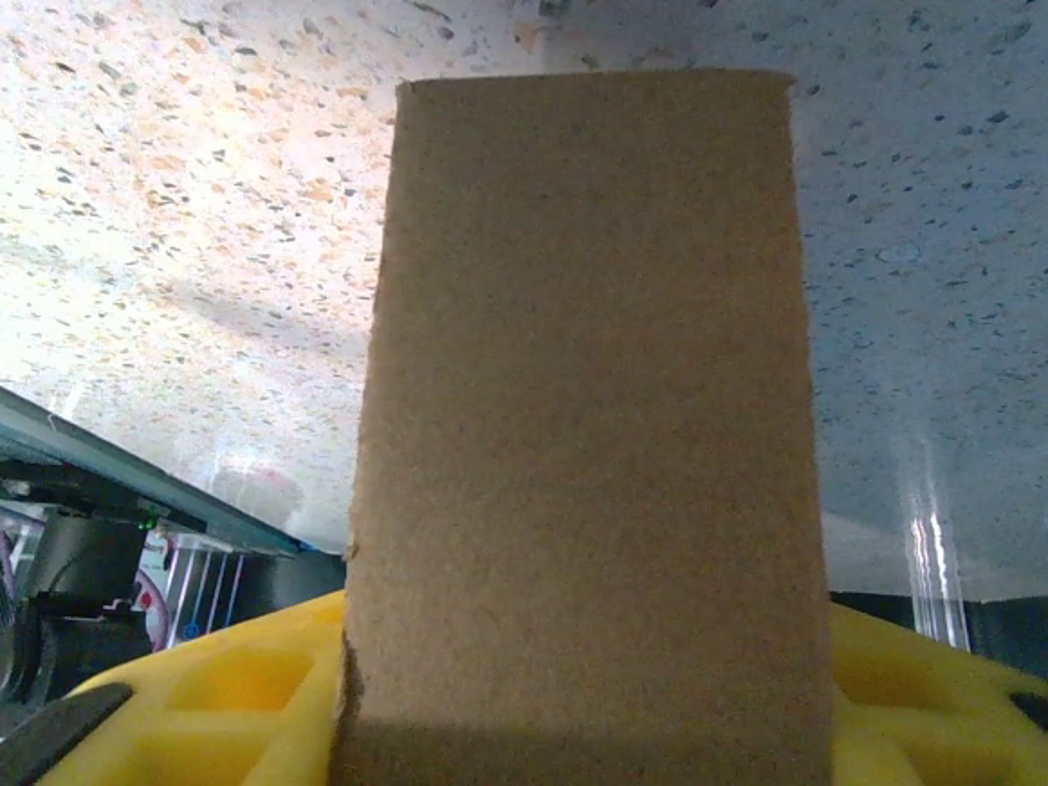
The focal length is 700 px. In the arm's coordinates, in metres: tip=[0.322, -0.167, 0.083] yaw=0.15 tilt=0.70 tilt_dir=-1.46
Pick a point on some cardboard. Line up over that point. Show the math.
Cardboard: pixel (587, 586)
Going straight down, the gripper lands at: (579, 151)
Error right in the picture ≈ 0.002 m
Error up in the picture ≈ 0.037 m, after correcting for the viewing angle (in raw pixels, the point is below the landing spot)
Picture right, in the arm's axes = (cos(yaw), sin(yaw)) = (cos(0.15), sin(0.15)) = (0.989, 0.149)
Picture up, in the arm's axes = (-sin(yaw), cos(yaw)) = (-0.149, 0.989)
Move = error right × picture right + error up × picture up = 0.002 × (0.989, 0.149) + 0.037 × (-0.149, 0.989) = (-0.004, 0.037) m
New position = tip + move = (0.322, -0.167) + (-0.004, 0.037) = (0.318, -0.130) m
Length of the move = √((-0.004)² + 0.037²) = 0.037 m
Lined up before the move (within 0.02 m)? 0.037 ≥ 0.02, so no
